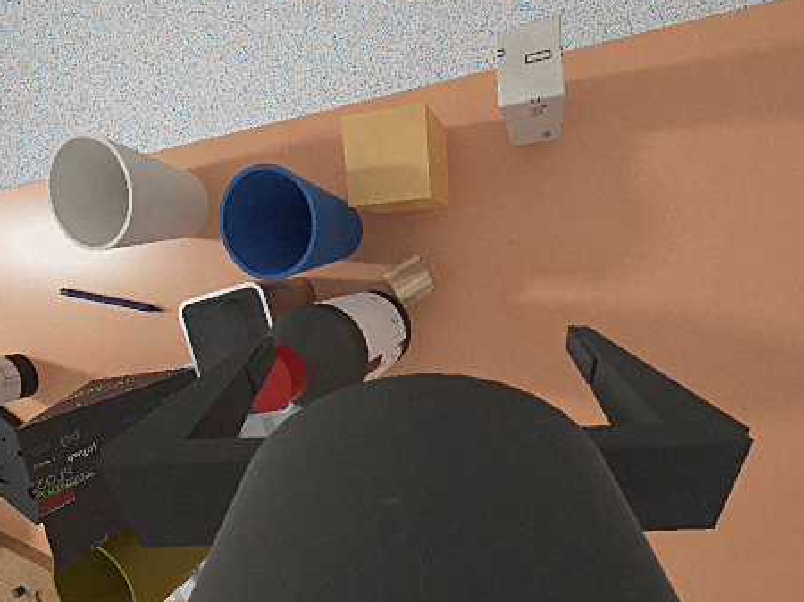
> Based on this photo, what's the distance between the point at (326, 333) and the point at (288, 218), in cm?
12.1
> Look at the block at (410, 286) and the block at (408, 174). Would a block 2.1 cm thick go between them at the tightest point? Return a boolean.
True
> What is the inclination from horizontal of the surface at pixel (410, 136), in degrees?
0
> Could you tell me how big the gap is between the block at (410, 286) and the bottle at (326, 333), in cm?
0.9
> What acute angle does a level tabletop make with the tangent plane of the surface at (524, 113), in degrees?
90
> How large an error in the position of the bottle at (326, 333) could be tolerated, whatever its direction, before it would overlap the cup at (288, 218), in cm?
1.9
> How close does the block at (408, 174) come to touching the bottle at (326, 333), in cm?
5.7
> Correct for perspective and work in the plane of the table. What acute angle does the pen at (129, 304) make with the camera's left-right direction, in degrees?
6
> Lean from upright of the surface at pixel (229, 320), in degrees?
0
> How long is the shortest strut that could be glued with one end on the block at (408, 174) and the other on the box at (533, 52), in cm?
4.3
